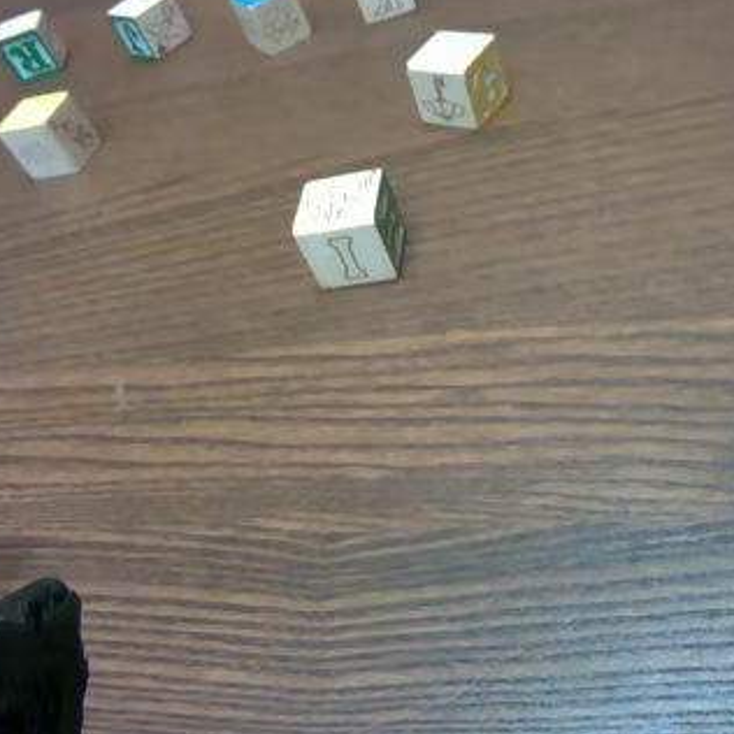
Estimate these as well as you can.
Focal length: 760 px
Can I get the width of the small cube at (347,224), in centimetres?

3.9 cm

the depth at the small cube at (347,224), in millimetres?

259 mm

